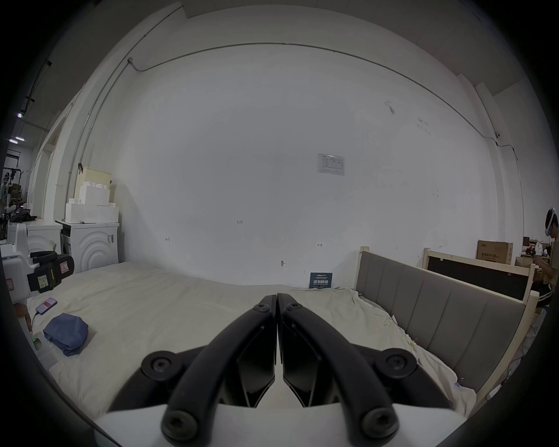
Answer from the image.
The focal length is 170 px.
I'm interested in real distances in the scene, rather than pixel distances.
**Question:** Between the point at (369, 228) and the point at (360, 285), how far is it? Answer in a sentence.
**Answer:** The distance from the point at (360, 285) to the point at (369, 228) is 47.2 centimeters.

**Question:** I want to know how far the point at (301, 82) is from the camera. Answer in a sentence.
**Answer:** The point at (301, 82) lies at roughly 120.8 centimeters from the camera.

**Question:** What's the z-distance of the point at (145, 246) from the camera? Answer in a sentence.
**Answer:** The point at (145, 246) has a depth from the camera of 119.5 centimeters.

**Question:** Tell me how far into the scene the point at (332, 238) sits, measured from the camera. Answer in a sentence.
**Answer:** The point at (332, 238) is at a depth of 122.1 centimeters.

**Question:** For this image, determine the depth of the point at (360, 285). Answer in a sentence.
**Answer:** The camera is separated from the point at (360, 285) by 104.4 centimeters.

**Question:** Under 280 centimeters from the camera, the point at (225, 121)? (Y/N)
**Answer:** Y.

